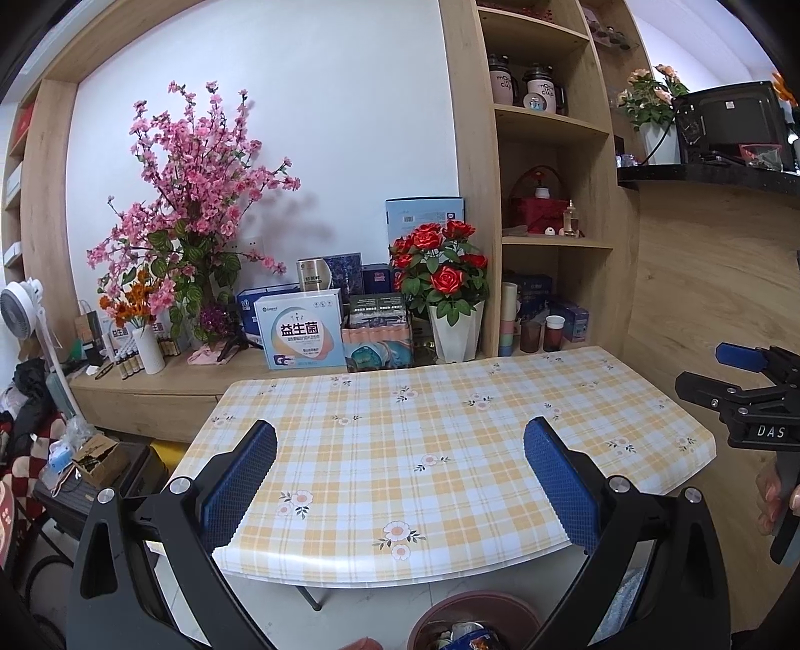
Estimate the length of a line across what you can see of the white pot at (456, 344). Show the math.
Real size ≈ 13.8 cm
Edges: (433, 335), (479, 331)
Apparent size = √((479 − 433)² + (335 − 331)²) = 46 px
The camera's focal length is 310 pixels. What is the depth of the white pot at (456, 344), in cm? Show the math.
Depth = focal length × real size / apparent size = 310 × 13.8 / 46 = 93.0 cm
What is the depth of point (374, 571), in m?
0.334
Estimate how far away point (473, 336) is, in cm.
89.9
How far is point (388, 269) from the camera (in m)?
1.050
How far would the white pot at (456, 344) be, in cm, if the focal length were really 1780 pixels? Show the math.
Depth = focal length × real size / apparent size = 1780 × 13.8 / 46 = 534.0 cm
